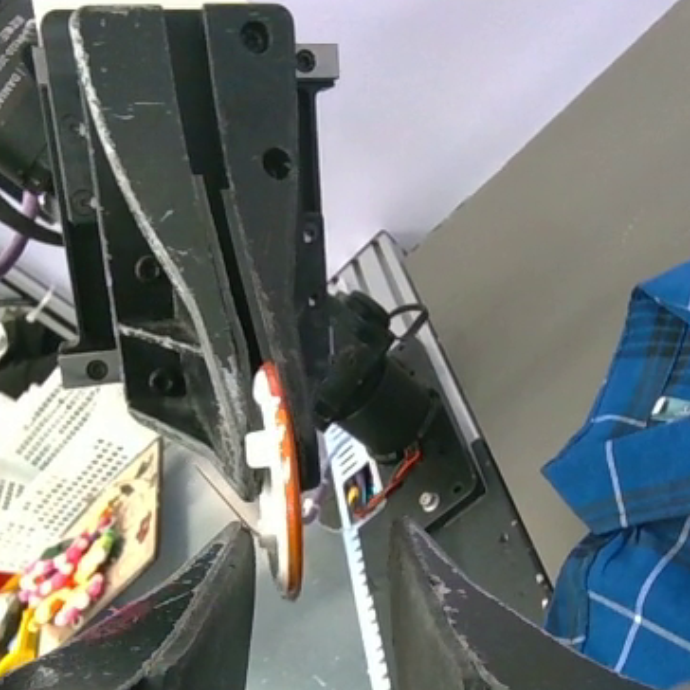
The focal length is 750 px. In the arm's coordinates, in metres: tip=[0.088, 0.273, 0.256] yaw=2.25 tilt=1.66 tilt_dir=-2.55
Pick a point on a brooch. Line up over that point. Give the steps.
Brooch: pixel (285, 493)
Spot straight below the gripper: (320, 533)
Error right in the picture ≈ 0.008 m, ignoring height (the point only appears left of the landing spot because of the viewpoint)
Error up in the picture ≈ -0.006 m, ignoring height (the point only appears above the landing spot because of the viewpoint)
Picture right, in the arm's axes = (cos(yaw), sin(yaw)) = (cos(2.25), sin(2.25)) = (-0.628, 0.778)
Picture up, in the arm's axes = (-sin(yaw), cos(yaw)) = (-0.778, -0.628)
Move = error right · picture right + error up · picture up = 0.008 · (-0.628, 0.778) + (-0.006) · (-0.778, -0.628) = (0.000, 0.010) m
Target = tip + move = (0.088, 0.273) + (0.000, 0.010) = (0.088, 0.283) m
Length of the move = √(0.000² + 0.010²) = 0.010 m
Lined up before the move (within 0.02 m)? 0.010 < 0.02, so yes
